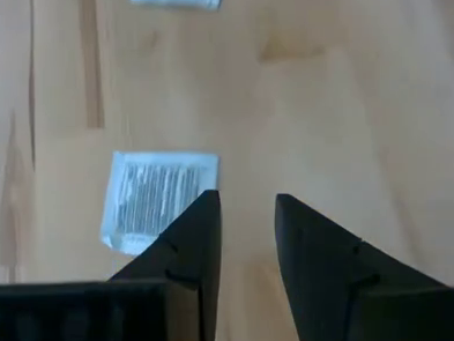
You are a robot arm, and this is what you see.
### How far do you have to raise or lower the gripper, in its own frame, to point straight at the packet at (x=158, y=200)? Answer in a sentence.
You'd move 3.3 cm down.

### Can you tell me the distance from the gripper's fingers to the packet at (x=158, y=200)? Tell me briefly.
8.3 cm in a straight line.

